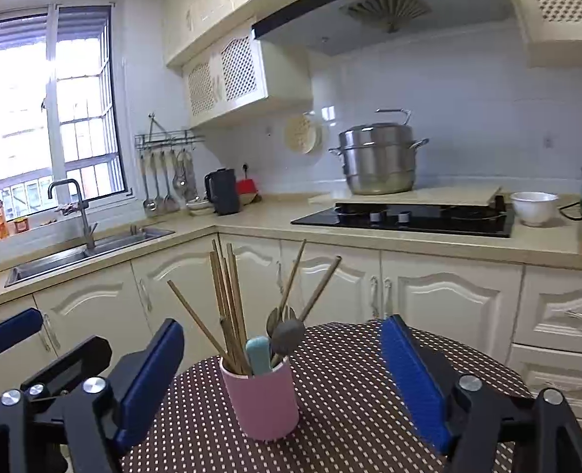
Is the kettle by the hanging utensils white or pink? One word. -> Black
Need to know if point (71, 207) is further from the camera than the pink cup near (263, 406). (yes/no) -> yes
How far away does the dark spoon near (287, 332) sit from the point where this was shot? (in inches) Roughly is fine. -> 12 in
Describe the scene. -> This is a bright kitchen with cream cabinets, a sink by a window and a large steel pot by the cooktop. In front is a dotted dark surface holding a pink container full of sticks and utensils. Blue and black gripper parts show at both sides.
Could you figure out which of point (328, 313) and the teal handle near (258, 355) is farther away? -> point (328, 313)
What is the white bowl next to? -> The white bowl is on the counter next to the black cooktop.
